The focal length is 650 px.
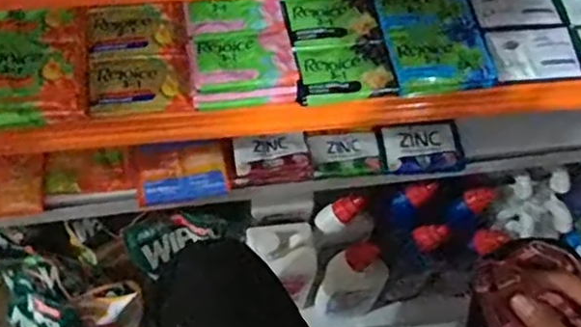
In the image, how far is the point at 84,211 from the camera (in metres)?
0.72

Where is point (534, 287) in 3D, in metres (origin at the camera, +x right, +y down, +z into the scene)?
(0.189, 0.096, 0.525)

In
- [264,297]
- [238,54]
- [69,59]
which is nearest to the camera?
[69,59]

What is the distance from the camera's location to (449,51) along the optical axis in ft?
2.09

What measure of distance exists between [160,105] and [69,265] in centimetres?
37.6

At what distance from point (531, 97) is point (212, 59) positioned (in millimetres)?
316

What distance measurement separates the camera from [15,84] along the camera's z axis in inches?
20.81

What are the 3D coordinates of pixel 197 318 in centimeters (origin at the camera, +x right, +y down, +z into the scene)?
(-9.6, 15.8, 66.8)

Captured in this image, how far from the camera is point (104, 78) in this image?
1.953ft

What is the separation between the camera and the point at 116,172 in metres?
0.73

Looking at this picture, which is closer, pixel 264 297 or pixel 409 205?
pixel 264 297

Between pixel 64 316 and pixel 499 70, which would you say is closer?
pixel 499 70

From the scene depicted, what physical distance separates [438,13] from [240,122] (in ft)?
0.74

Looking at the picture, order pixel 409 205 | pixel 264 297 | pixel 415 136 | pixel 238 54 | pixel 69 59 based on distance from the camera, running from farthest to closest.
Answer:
pixel 409 205
pixel 415 136
pixel 264 297
pixel 238 54
pixel 69 59

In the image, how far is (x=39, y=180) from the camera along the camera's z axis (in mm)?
714

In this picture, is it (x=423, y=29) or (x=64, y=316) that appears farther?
(x=64, y=316)

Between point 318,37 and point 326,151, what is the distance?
0.532ft

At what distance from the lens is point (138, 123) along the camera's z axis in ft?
2.00

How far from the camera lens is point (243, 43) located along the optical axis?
608mm

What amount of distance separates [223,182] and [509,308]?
32.7cm

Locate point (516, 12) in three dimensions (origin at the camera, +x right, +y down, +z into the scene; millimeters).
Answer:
(231, -156, 677)

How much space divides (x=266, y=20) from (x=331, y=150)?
19.2cm

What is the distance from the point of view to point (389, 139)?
77.5cm
